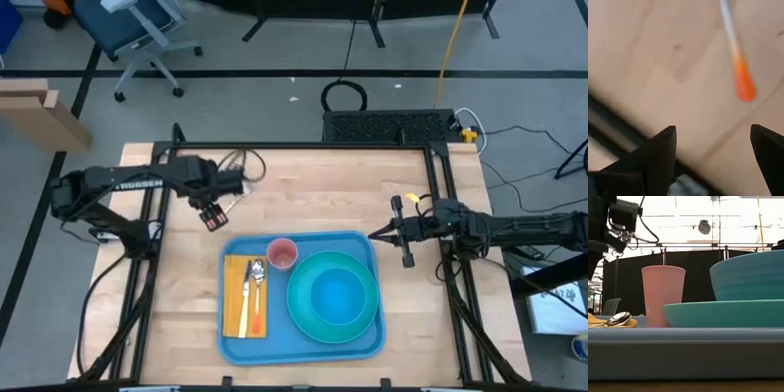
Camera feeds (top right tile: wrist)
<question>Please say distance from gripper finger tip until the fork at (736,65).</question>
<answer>It's 13cm.</answer>
